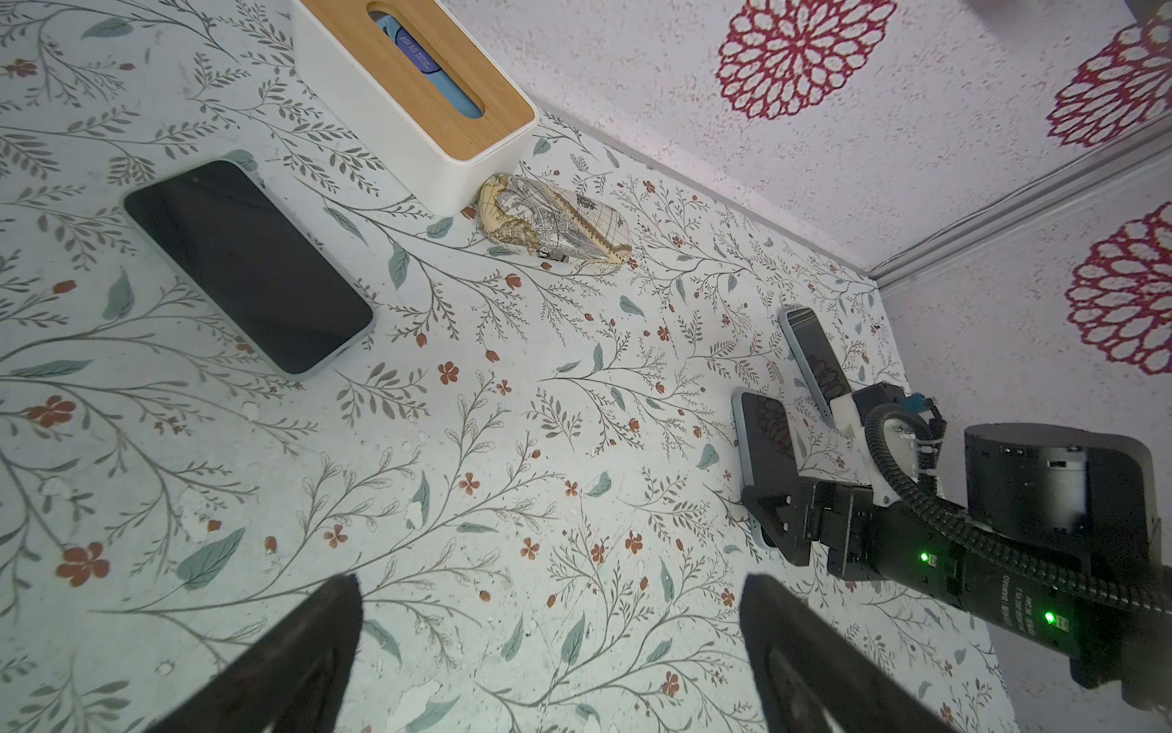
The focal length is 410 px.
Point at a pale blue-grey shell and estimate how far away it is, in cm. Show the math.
Position in the image: (248, 267)
Edge pixels: (209, 297), (288, 220)
Span in the image = sqrt((288 - 209)**2 + (297 - 220)**2) = 110 px
Actual span ~ 7.0 cm
Depth = focal length * actual span / span in the image = 410 * 7.0 / 110 = 26.1 cm
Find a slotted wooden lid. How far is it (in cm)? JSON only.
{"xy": [413, 94], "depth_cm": 31.2}
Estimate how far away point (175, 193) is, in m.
0.263
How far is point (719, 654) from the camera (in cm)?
32.8
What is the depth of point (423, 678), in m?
0.241
